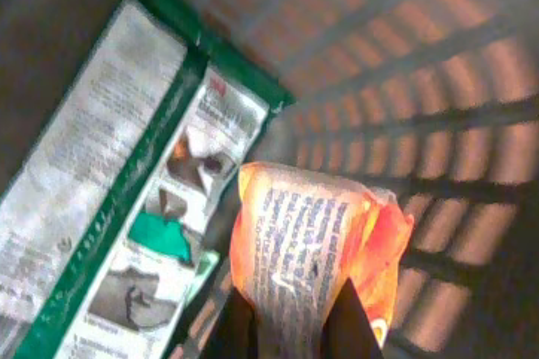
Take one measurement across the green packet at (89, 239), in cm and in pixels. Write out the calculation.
Actual size ≈ 12.8 cm
Edges: (7, 186), (187, 303)
Size in the image = √((187 − 7)² + (303 − 186)²) = 215 px
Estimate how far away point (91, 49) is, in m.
0.295
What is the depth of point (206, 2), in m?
0.303
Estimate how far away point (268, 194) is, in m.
0.090
